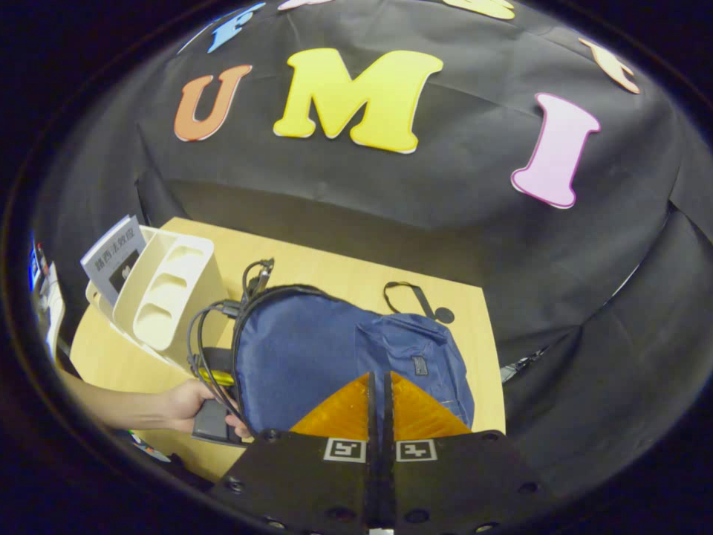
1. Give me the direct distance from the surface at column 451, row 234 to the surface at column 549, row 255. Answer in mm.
around 248 mm
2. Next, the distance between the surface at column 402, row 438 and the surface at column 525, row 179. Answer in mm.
around 471 mm
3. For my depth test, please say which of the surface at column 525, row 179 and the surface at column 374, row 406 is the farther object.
the surface at column 525, row 179
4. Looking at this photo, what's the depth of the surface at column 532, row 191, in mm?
around 337 mm
